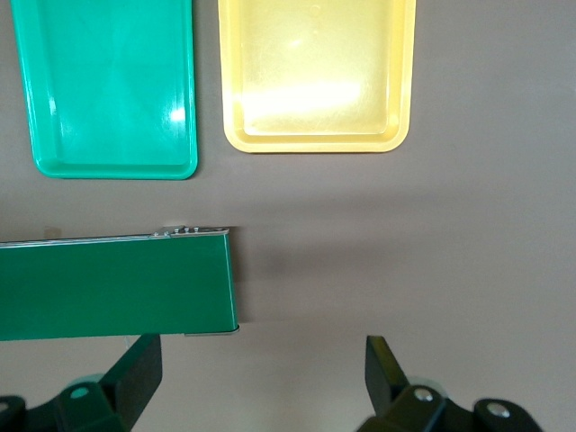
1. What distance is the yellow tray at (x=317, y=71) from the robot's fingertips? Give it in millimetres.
442
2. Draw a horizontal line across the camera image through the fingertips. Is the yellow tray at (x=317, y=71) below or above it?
above
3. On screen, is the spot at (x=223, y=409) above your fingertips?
no
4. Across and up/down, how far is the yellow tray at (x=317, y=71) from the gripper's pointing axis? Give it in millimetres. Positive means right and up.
(54, 232)
